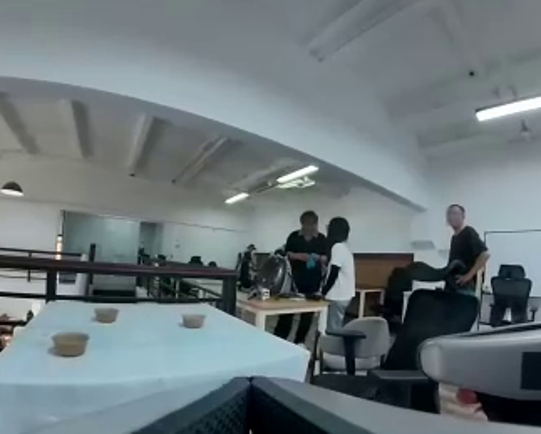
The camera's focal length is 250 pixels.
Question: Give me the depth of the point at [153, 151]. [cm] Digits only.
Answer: 574

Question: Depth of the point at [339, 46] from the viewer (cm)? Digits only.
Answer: 254

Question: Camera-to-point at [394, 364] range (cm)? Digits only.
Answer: 123

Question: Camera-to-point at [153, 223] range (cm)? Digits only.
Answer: 632

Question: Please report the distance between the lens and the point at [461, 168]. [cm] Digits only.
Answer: 380

